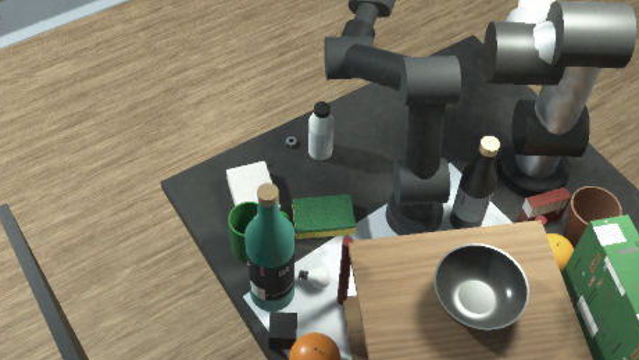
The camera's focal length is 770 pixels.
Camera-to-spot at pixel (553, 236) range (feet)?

Around 4 ft

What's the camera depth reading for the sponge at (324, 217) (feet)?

Around 5 ft

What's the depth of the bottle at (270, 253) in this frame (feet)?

Around 4 ft

